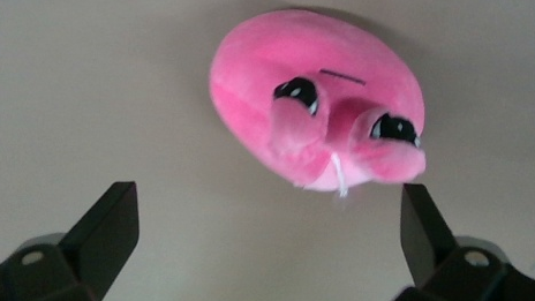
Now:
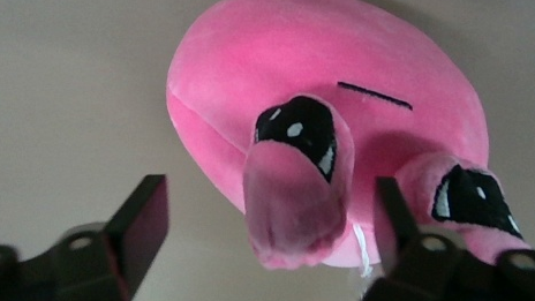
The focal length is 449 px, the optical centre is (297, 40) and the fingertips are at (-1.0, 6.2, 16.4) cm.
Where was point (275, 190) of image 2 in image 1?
[285, 120]
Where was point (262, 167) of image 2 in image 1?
[278, 109]
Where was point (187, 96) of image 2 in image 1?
[227, 83]
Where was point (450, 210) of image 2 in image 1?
[380, 134]
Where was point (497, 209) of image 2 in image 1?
[407, 134]
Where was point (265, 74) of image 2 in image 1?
[277, 66]
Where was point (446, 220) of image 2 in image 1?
[377, 138]
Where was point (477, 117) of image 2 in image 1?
[411, 91]
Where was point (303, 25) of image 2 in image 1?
[299, 36]
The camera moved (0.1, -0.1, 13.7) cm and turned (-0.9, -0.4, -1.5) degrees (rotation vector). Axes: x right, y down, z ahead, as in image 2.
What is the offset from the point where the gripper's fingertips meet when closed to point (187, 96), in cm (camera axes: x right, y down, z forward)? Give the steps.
Match in image 1: (227, 83)
Lens distortion: small
Corrected for the turn = (227, 83) rotated by (0.9, 0.4, 1.5) degrees = (229, 74)
Disparity in x = 229 − 187 = 42 px
Pixels from centre = 229 − 297 = -68 px
Depth = (focal length × move right − pixels from centre × move ahead) ÷ disparity = (449 × 0.1 − (-68) × 13.7) ÷ 42 = (44.9 − (-931.6)) ÷ 42 = 976.5 ÷ 42 = 23.2 cm
Right of the camera = (x − centre x) × depth ÷ focal length = (187 − 297) × 23.2 ÷ 449 = -5.7 cm
Down from the camera = (y − centre y) × depth ÷ focal length = (96 − 40) × 23.2 ÷ 449 = 2.9 cm
From the fingertips = (right, down, depth) − fingertips = (-5.7, 2.9, 23.2) − (-1.0, 6.2, 16.4) = (-4.7, -3.3, 6.8) cm
Between the fingers? no
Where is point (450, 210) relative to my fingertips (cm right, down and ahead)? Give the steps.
Match in image 1: (380, 134)
Lens distortion: small
Corrected for the turn = (380, 134) rotated by (0.9, 0.4, 1.5) degrees = (381, 129)
Disparity in y = 129 − 210 = -81 px
Pixels from centre = 129 − 40 = 89 px
Depth = (focal length × move down − pixels from centre × move ahead) ÷ disparity = (449 × (-0.1) − 89 × 13.7) ÷ (-81) = (-44.9 − 1219.3) ÷ (-81) = -1264.2 ÷ (-81) = 15.6 cm
Right of the camera = (x − centre x) × depth ÷ focal length = (450 − 297) × 15.6 ÷ 449 = 5.3 cm
Down from the camera = (y − centre y) × depth ÷ focal length = (210 − 40) × 15.6 ÷ 449 = 5.9 cm
From the fingertips = (right, down, depth) − fingertips = (5.3, 5.9, 15.6) − (-1.0, 6.2, 16.4) = (6.3, -0.3, -0.8) cm
Between the fingers? no
